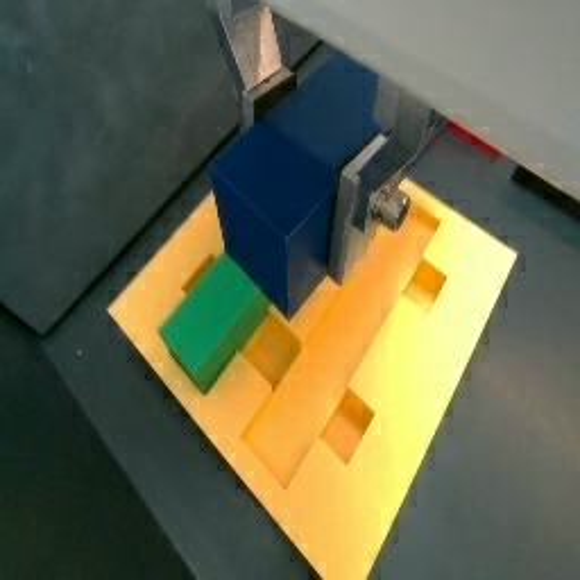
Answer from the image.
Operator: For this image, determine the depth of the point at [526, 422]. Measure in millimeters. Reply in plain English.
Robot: Looking through the camera, the point at [526, 422] is about 280 millimeters away.
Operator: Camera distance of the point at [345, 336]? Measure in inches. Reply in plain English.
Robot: The point at [345, 336] sits 10.5 inches from the camera.
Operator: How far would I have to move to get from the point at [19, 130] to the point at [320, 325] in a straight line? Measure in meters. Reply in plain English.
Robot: The point at [19, 130] and the point at [320, 325] sit about 0.289 meters from each other.
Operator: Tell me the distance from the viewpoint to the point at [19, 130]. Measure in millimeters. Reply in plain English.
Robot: From the lens, the point at [19, 130] is about 306 millimeters away.
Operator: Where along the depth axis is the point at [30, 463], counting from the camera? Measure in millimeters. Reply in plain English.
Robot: The point at [30, 463] appears at a camera distance of 215 millimeters.
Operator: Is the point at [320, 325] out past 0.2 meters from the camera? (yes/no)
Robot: Yes
